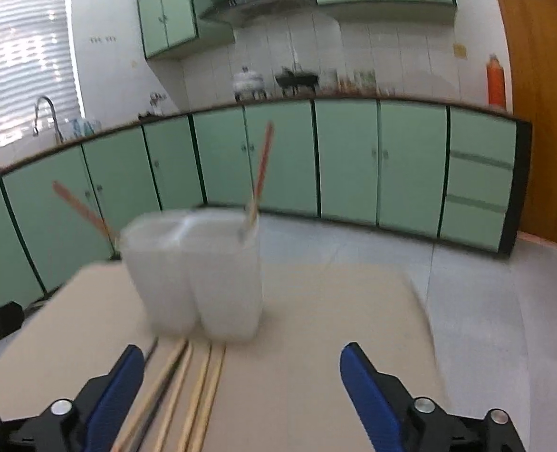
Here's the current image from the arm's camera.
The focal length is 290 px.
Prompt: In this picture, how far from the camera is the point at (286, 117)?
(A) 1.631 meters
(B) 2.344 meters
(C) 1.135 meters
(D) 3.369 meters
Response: (A)

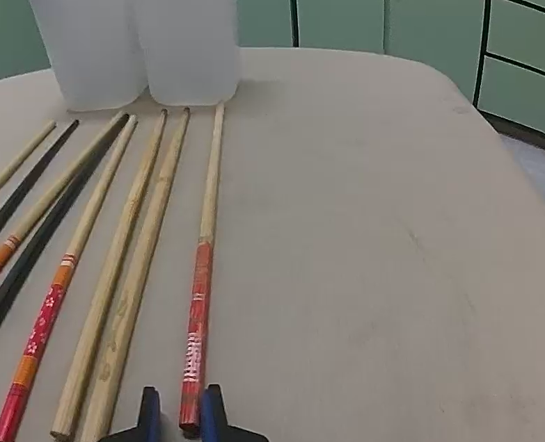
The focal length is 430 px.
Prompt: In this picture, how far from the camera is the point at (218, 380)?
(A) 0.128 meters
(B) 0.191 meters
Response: (A)

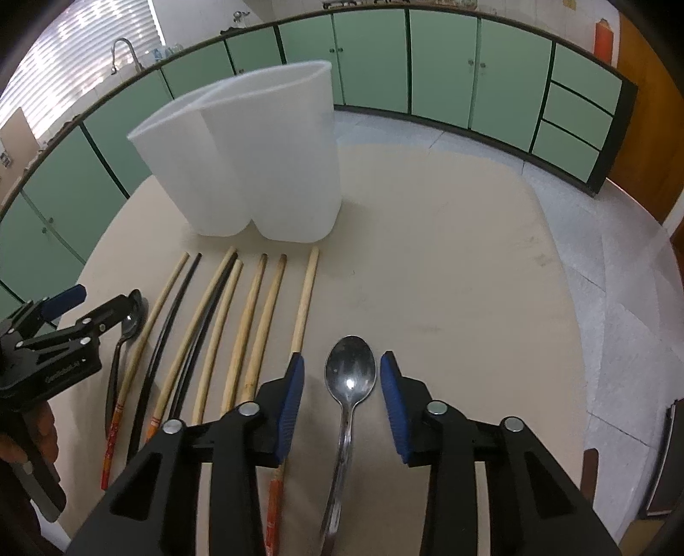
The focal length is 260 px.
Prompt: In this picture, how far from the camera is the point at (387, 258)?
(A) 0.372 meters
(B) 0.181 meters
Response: (B)

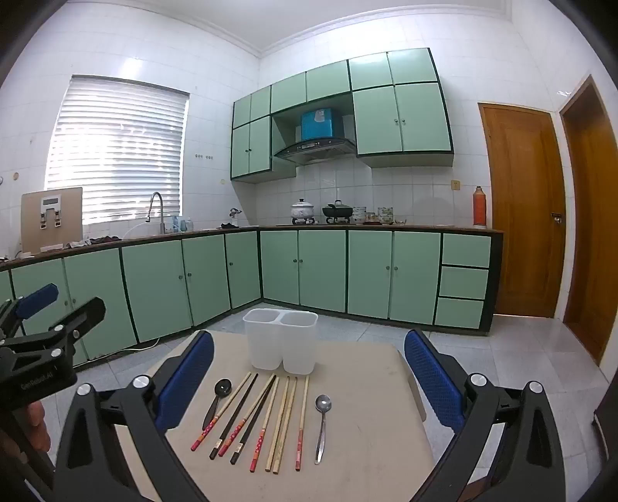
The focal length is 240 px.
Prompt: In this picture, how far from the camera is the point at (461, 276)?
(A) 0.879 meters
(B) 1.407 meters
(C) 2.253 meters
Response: (B)

